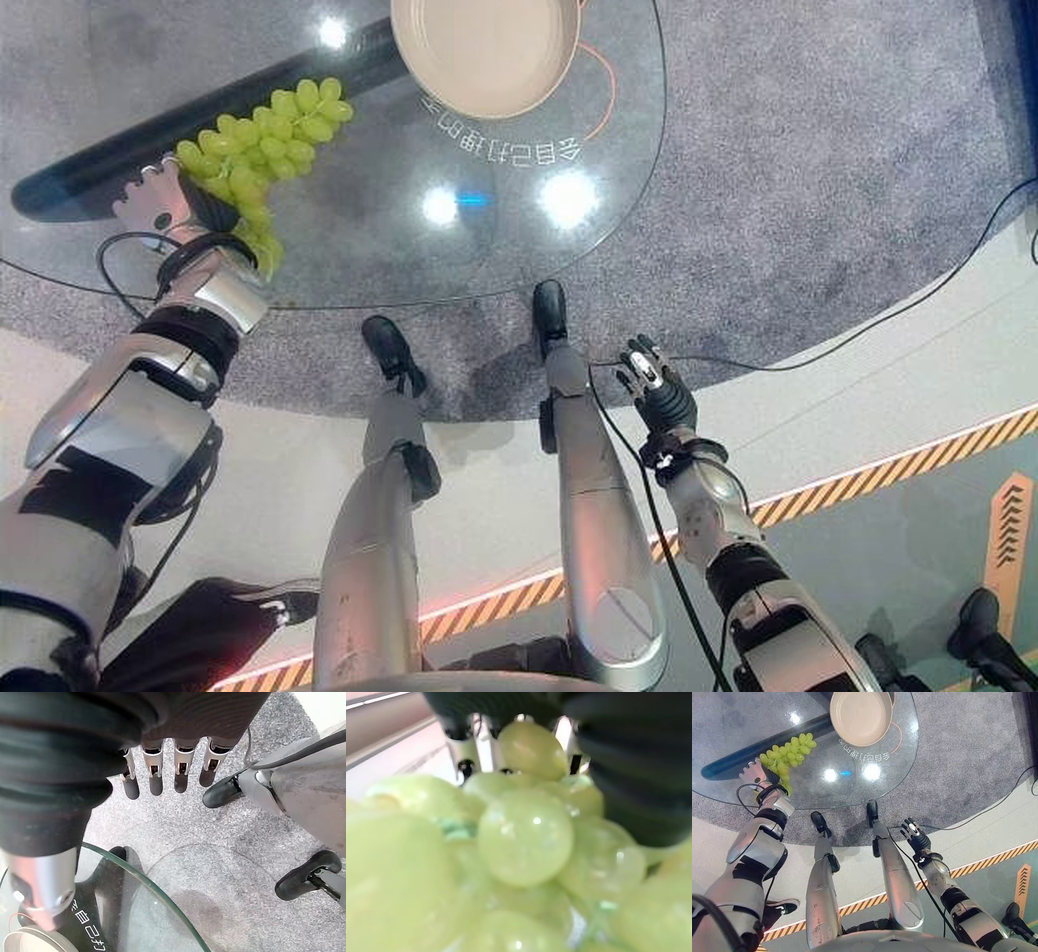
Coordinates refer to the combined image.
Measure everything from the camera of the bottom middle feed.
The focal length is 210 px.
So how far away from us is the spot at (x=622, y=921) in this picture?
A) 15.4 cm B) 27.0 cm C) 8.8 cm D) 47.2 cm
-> C
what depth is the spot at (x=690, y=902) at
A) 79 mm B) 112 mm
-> A
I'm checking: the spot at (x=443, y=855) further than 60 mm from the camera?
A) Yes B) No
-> A
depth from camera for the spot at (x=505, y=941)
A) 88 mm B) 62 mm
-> A
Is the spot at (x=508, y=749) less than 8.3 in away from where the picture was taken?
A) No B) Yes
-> B
